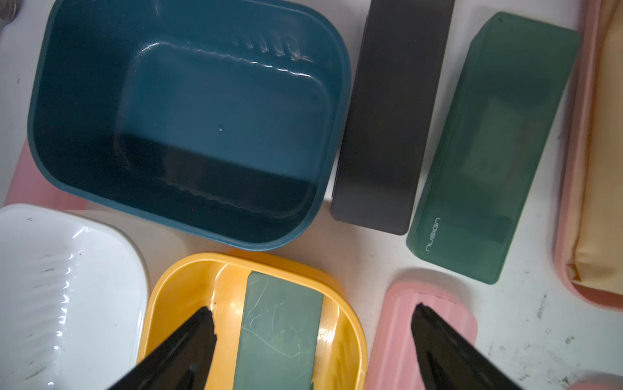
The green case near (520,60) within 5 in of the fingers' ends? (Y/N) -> N
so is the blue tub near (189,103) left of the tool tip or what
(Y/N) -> Y
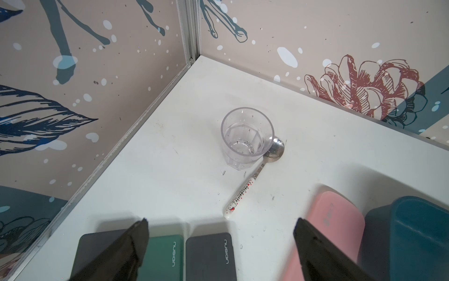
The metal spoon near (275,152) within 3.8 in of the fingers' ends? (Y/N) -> N
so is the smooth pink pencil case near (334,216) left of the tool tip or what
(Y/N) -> N
